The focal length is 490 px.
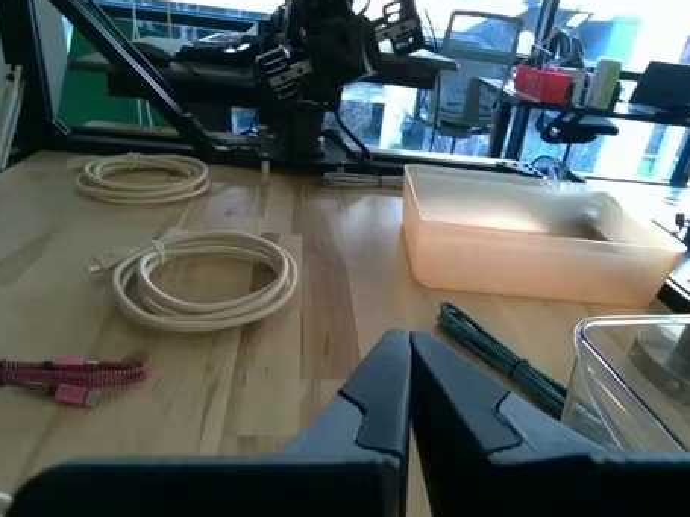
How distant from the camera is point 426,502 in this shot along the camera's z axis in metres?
0.259

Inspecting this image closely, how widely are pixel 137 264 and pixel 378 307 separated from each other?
0.677ft

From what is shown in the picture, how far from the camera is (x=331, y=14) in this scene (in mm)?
530

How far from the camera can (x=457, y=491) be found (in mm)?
68

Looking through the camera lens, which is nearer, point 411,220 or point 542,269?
point 542,269

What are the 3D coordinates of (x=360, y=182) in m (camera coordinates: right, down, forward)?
(0.024, -0.110, 0.718)

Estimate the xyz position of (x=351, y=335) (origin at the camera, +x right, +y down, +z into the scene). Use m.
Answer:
(0.006, 0.061, 0.386)

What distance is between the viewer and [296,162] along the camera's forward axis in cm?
72.5

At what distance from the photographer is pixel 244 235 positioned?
1.546 feet

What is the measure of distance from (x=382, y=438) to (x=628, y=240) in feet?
1.929

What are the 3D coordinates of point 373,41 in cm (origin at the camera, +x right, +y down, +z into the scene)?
(3.2, -23.5, 53.1)

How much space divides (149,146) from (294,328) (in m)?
0.475

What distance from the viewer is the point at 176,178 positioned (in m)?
0.653

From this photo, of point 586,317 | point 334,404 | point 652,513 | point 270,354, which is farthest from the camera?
point 586,317

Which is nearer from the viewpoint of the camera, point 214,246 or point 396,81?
point 214,246

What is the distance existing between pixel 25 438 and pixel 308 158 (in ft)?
1.744

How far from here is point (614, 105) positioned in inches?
100.31

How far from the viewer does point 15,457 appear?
263mm

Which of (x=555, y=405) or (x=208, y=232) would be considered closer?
(x=555, y=405)

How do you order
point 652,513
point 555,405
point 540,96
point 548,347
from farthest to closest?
point 540,96
point 548,347
point 555,405
point 652,513

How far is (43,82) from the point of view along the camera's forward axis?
0.674m

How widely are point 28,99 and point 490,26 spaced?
2860mm

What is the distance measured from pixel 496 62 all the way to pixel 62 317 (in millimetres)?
3125
